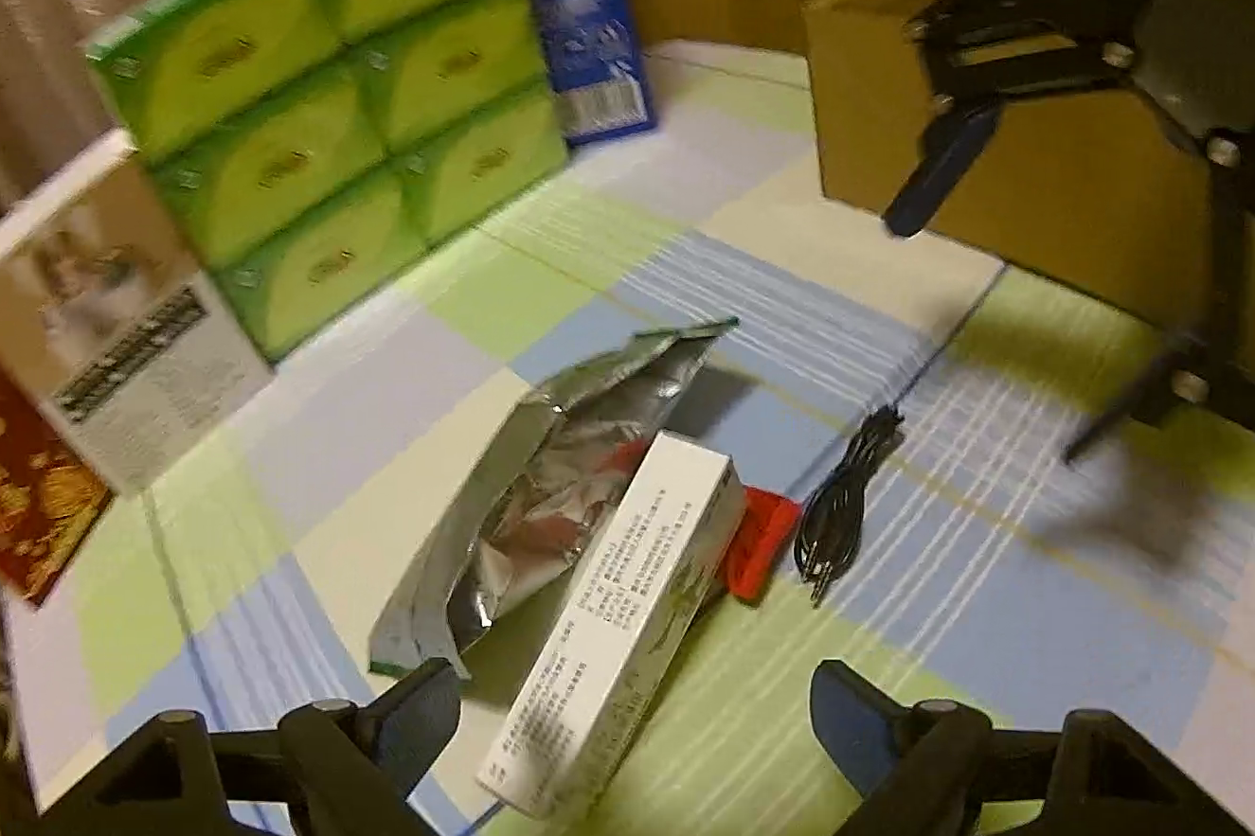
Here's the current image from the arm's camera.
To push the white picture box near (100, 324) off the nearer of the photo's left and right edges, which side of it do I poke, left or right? right
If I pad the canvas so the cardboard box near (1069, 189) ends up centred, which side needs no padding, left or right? left
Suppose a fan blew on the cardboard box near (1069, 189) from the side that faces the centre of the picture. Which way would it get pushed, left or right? right
